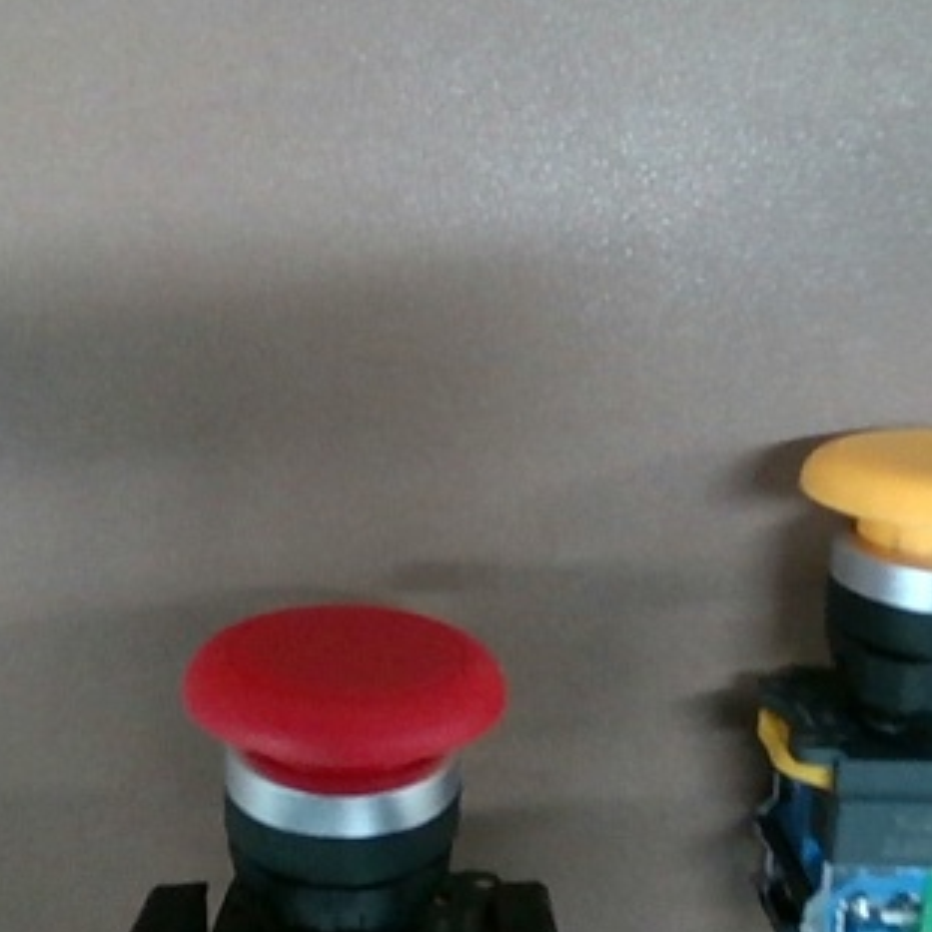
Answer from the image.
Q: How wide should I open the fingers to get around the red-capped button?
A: Approx. 3.8 cm
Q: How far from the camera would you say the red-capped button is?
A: Approx. 13.4 cm
